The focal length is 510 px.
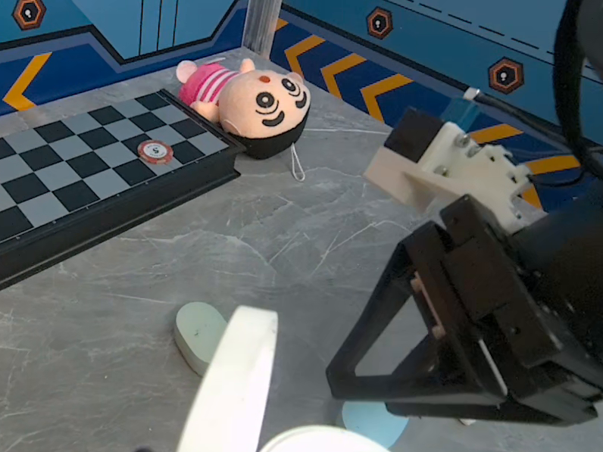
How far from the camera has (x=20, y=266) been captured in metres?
0.41

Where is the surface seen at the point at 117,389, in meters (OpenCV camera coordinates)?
(-0.143, 0.118, 0.379)

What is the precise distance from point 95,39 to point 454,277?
63.5 cm

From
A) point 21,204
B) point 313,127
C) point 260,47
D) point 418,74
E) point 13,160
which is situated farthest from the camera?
point 260,47

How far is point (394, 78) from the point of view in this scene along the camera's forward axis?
2.816 feet

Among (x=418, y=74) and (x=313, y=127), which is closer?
(x=313, y=127)

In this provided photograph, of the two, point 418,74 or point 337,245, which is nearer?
point 337,245

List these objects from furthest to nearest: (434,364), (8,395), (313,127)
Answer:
(313,127) → (8,395) → (434,364)

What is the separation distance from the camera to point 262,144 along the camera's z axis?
0.62 m

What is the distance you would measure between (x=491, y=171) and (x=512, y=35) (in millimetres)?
544

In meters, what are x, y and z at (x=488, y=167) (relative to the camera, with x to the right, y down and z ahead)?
(0.088, -0.029, 0.283)

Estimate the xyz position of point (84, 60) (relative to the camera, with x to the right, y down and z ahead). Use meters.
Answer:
(-0.317, -0.228, 0.682)

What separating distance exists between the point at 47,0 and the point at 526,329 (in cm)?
63.5

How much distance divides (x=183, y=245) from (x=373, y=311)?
298 millimetres

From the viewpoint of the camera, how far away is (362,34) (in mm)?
861

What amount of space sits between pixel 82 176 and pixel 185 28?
1.406ft

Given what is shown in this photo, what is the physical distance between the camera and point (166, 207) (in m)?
0.54

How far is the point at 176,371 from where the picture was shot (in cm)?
40.6

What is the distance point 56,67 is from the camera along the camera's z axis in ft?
2.13

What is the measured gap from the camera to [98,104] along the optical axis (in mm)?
660

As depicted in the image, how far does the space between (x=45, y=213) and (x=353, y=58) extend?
0.61m

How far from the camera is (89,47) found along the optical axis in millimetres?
678

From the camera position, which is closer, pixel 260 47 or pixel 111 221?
pixel 111 221
